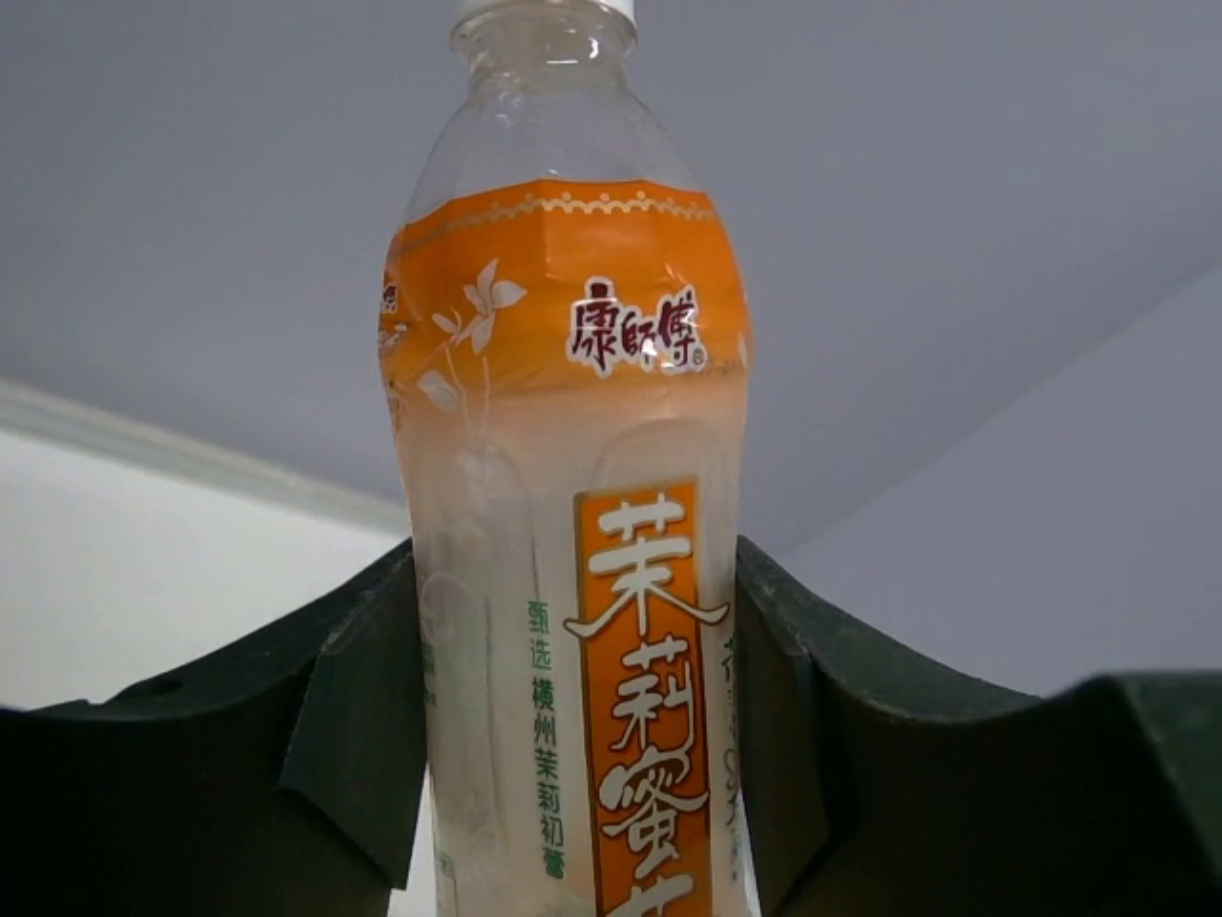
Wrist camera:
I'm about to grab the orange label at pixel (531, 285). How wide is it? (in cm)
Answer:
Around 3 centimetres across.
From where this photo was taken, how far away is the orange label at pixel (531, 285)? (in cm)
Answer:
Close to 10 centimetres.
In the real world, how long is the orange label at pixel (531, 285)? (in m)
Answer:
Around 0.05 metres, longest side.
